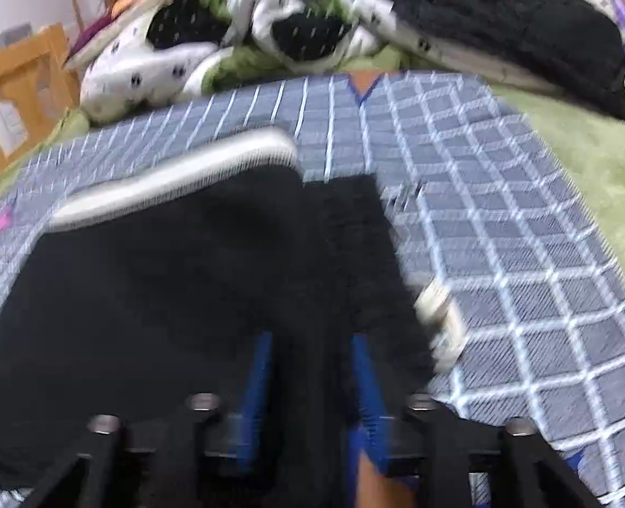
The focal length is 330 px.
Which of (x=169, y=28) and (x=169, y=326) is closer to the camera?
(x=169, y=326)

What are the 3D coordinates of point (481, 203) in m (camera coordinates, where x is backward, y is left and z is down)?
(-0.264, -0.147, -0.044)

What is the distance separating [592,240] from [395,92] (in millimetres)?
332

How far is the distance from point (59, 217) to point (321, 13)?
0.561 m

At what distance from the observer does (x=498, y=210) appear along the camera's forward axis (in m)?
0.253

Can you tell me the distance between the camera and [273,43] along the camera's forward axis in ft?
1.709

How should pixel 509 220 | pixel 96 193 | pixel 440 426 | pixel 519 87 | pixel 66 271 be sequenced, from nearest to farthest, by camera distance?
pixel 440 426 → pixel 66 271 → pixel 509 220 → pixel 96 193 → pixel 519 87

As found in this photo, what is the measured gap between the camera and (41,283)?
0.687 ft

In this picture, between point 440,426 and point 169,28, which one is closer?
point 440,426

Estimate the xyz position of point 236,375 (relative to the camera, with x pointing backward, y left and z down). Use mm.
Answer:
(-91, 22, 35)

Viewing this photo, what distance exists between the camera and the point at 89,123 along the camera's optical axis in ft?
2.466

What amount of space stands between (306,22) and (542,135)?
0.441 meters

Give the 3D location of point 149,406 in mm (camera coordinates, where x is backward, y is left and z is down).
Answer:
(-139, 80, 75)

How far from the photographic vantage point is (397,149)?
35.2 cm

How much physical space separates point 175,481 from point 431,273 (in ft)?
0.659

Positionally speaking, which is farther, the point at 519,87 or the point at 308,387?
the point at 519,87

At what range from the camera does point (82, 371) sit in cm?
15.7

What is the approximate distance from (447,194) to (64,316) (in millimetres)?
324

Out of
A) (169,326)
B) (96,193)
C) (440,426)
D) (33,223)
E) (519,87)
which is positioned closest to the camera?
(440,426)

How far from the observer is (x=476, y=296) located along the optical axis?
7.72 inches

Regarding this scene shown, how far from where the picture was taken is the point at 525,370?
15.2cm

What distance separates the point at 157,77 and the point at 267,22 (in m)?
0.237

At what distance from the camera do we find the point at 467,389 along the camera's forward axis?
155mm
